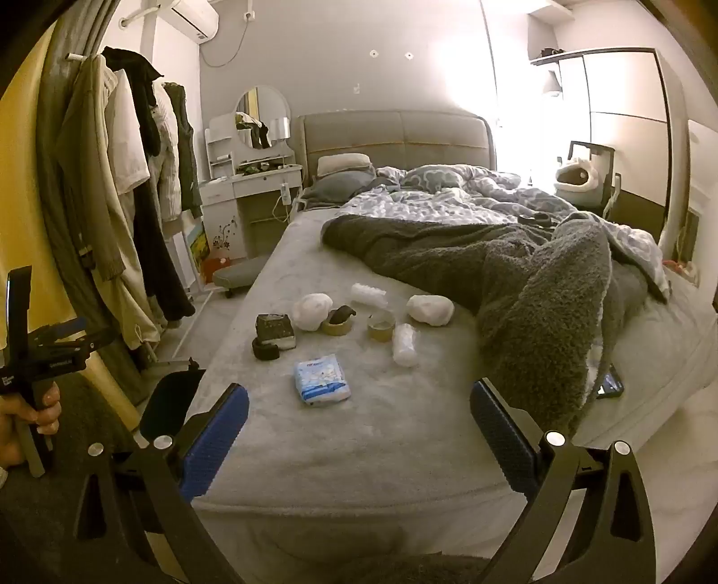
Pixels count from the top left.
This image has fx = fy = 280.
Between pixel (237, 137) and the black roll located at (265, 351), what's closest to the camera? The black roll located at (265, 351)
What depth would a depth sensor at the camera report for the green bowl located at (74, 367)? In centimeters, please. No green bowl in this image
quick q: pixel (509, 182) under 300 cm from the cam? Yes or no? Yes
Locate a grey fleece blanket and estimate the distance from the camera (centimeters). (538, 288), 23.2 cm
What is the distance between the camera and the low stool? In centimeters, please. ~155.8 cm
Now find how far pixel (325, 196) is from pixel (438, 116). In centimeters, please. ~120.4 cm
